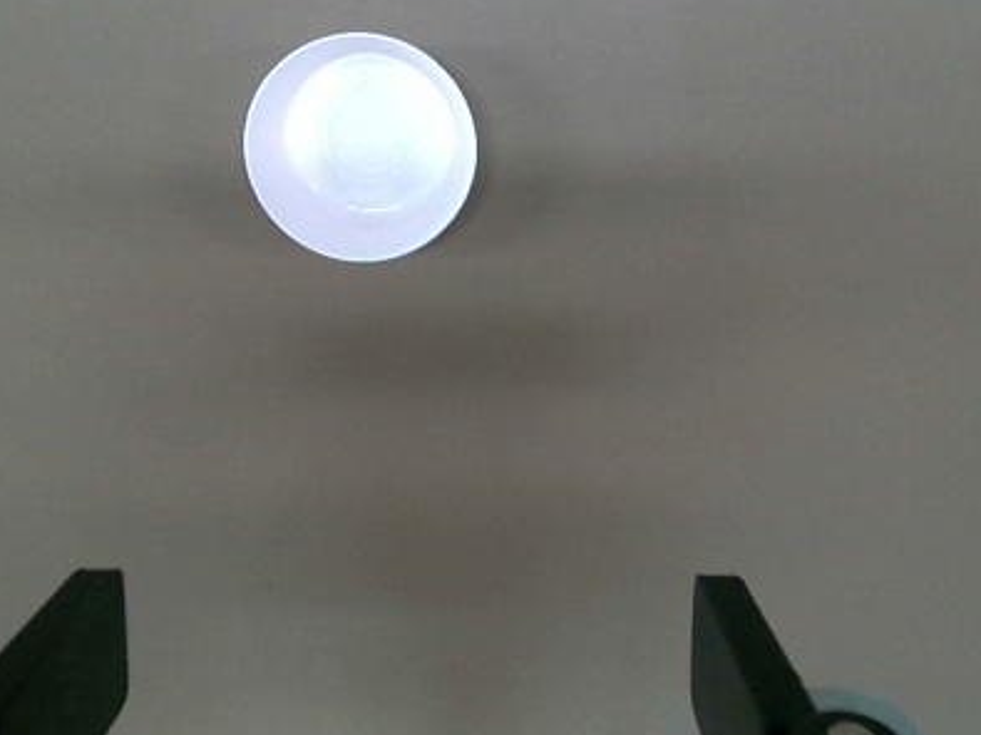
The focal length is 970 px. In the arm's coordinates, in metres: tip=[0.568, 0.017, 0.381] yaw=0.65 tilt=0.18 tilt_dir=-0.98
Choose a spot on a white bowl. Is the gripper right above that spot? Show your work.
White bowl: pixel (358, 125)
Going straight down, the gripper lands at: (461, 165)
Gap right in the image ≈ -0.056 m
Gap up in the image ≈ 0.020 m
Image right, in the arm's axes = (cos(yaw), sin(yaw)) = (cos(0.65), sin(0.65)) = (0.796, 0.605)
Image up, in the arm's axes = (-sin(yaw), cos(yaw)) = (-0.605, 0.796)
Move = gap right × image right + gap up × image up = -0.056 × (0.796, 0.605) + 0.020 × (-0.605, 0.796) = (-0.057, -0.018) m
Goal = tip + move = (0.568, 0.017) + (-0.057, -0.018) = (0.511, -0.001) m
Distance to move = √((-0.057)² + (-0.018)²) = 0.060 m
Lined up (within 0.02 m)? 0.060 ≥ 0.02, so no
